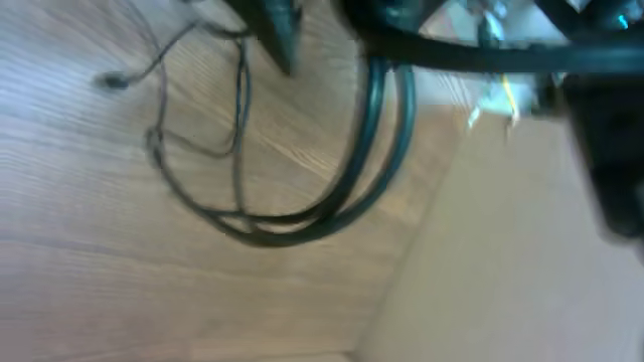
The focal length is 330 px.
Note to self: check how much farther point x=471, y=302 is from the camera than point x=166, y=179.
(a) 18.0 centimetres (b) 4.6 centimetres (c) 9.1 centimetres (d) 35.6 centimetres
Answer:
d
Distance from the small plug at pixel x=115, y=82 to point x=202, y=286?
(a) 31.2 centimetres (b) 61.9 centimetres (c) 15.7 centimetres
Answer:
a
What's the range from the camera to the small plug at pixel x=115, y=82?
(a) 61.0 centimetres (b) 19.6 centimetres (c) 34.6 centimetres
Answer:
c
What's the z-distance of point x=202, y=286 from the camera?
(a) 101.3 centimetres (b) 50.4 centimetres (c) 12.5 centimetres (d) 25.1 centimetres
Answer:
b
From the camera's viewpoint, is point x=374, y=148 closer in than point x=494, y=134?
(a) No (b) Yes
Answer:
b
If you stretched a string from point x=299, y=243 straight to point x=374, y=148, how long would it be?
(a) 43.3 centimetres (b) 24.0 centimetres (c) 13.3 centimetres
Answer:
b
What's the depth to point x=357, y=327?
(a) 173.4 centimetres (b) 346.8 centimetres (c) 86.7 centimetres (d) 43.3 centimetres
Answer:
c
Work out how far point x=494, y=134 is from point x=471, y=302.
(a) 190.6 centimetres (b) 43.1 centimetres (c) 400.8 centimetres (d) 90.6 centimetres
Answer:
b
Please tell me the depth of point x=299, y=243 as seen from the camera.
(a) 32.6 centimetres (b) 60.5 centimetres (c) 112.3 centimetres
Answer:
b
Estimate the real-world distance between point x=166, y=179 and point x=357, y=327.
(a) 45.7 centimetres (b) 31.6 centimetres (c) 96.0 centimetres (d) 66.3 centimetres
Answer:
d
